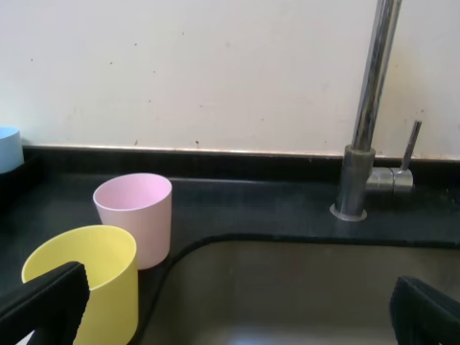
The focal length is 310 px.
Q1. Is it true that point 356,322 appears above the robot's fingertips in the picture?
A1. No.

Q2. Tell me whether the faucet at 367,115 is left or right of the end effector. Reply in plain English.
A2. My answer: right.

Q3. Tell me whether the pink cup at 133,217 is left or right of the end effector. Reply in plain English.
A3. My answer: left.

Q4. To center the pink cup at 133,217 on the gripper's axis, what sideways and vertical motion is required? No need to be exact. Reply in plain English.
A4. Move 0.10m to the left and 0.10m down.

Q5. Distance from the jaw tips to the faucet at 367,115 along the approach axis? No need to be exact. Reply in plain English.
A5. 0.29m in the pointing direction.

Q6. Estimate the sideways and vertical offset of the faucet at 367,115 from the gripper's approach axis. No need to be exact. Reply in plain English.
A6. Go 0.14m to the right and 0.04m down.

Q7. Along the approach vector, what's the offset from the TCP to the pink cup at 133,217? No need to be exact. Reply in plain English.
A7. About 0.17m along the axis.

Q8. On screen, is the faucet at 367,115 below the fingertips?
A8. No.

